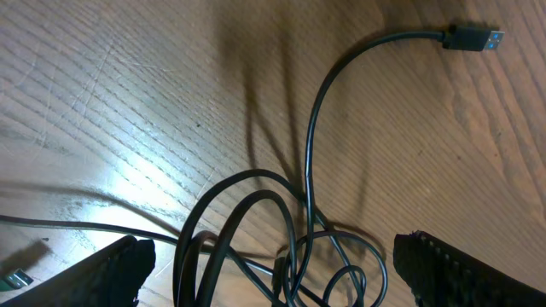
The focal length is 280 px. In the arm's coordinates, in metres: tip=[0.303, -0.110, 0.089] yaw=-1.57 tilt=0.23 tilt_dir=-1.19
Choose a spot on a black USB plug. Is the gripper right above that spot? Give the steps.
Black USB plug: at (469, 38)
Spot straight below the gripper: (241, 151)
Error right in the image ≈ 0.156 m
Error up in the image ≈ 0.072 m
Image right, in the arm's axes = (cos(yaw), sin(yaw)) = (cos(-1.57), sin(-1.57)) = (0.001, -1.000)
Image up, in the arm's axes = (-sin(yaw), cos(yaw)) = (1.000, 0.001)
Move = error right × image right + error up × image up = 0.156 × (0.001, -1.000) + 0.072 × (1.000, 0.001) = (0.072, -0.156) m
New position = tip + move = (0.303, -0.110) + (0.072, -0.156) = (0.375, -0.266) m
Length of the move = √(0.072² + (-0.156)²) = 0.172 m
Lined up (within 0.02 m)? 0.172 ≥ 0.02, so no
